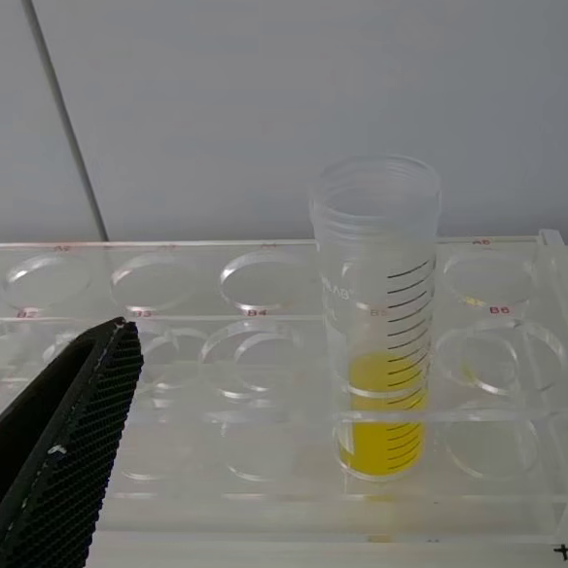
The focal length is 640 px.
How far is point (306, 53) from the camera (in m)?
0.286
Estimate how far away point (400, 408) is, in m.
0.175
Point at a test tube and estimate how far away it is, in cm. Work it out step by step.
Location: (373, 193)
Edge pixels: (325, 318), (431, 318)
Size in the image = 431 − 325 = 106 px
Actual size ≈ 2.6 cm
Depth = focal length × actual size / size in the image = 640 × 2.6 / 106 = 15.7 cm
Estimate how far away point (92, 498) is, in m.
0.098
